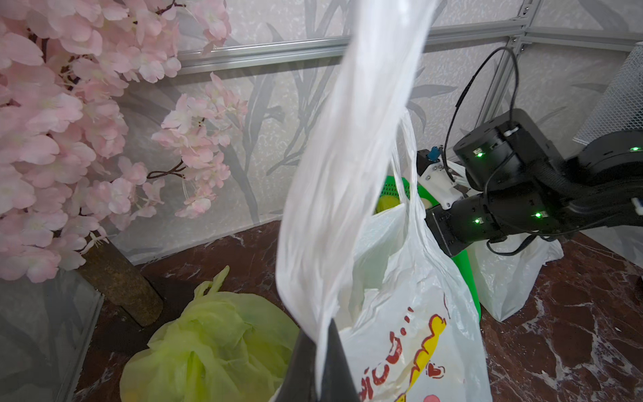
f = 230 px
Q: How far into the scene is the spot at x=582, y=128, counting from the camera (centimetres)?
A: 51.0 cm
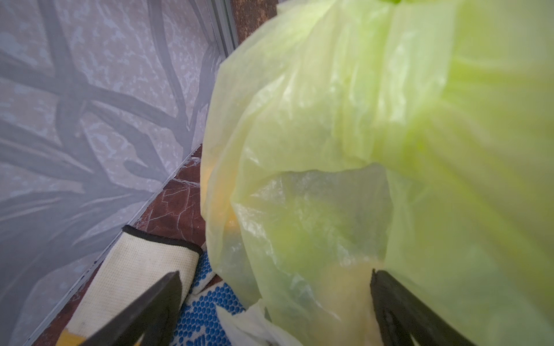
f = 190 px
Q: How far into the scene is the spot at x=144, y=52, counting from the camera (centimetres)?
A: 28.0 cm
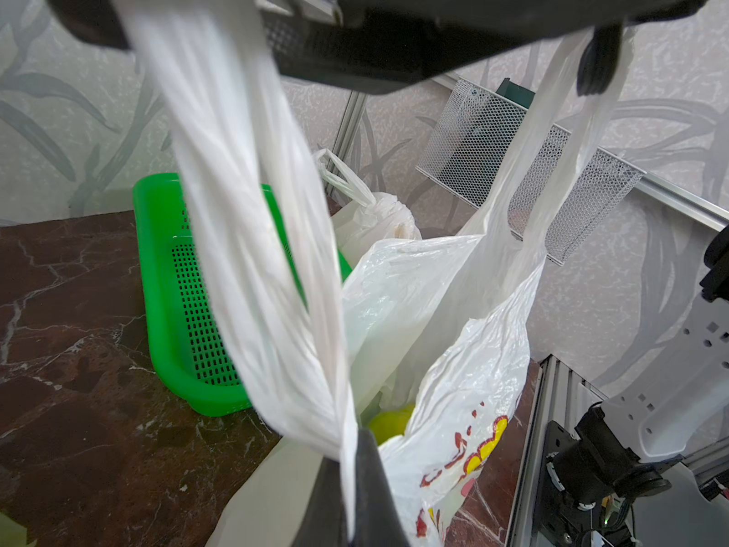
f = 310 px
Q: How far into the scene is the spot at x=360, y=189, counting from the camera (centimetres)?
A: 46.3 cm
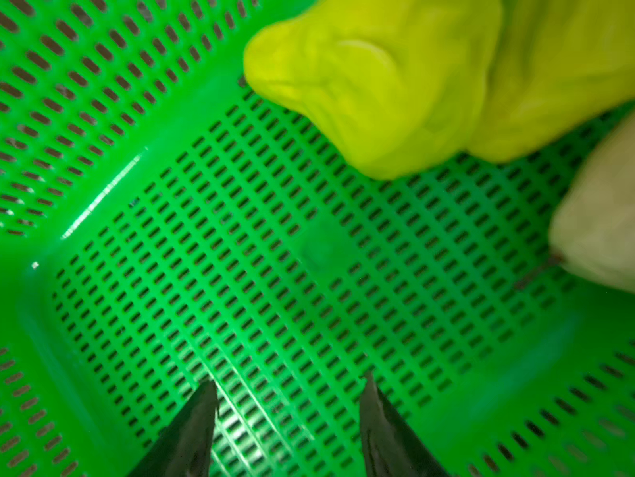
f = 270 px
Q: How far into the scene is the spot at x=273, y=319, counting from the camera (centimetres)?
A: 14.3 cm
